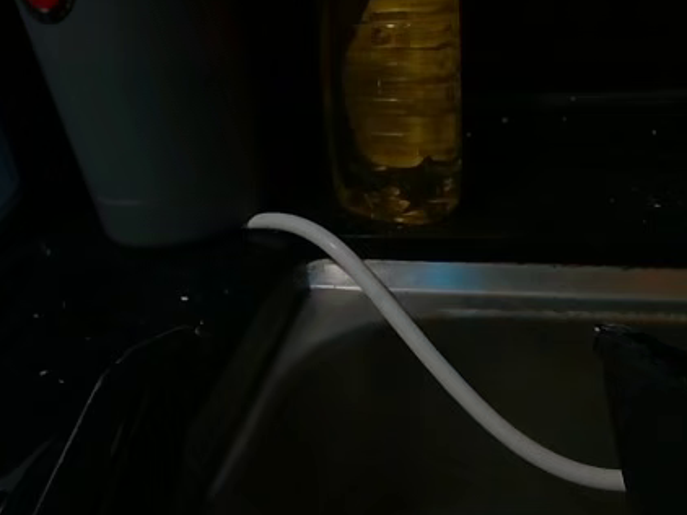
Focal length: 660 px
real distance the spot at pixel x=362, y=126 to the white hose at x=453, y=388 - 168 mm
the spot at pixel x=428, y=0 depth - 366 mm
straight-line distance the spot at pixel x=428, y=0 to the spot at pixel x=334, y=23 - 58 mm
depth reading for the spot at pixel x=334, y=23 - 391 mm
